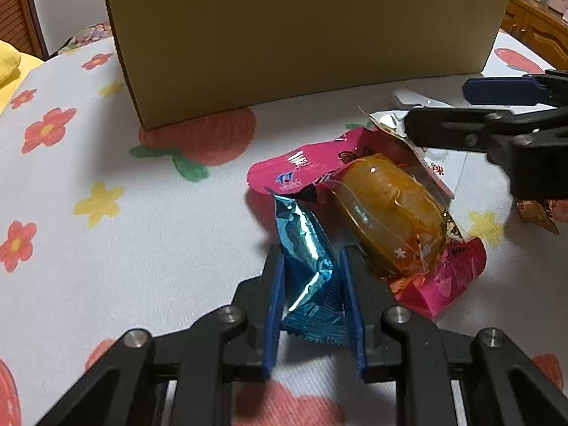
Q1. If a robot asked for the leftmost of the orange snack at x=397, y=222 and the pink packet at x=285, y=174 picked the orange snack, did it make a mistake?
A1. yes

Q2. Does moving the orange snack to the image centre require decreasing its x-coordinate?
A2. yes

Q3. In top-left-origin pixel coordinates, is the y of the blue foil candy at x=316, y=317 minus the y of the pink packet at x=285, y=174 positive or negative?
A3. positive

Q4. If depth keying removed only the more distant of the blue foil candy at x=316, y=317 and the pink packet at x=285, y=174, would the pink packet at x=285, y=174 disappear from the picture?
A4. yes

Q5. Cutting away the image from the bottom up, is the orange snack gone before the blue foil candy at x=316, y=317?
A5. no

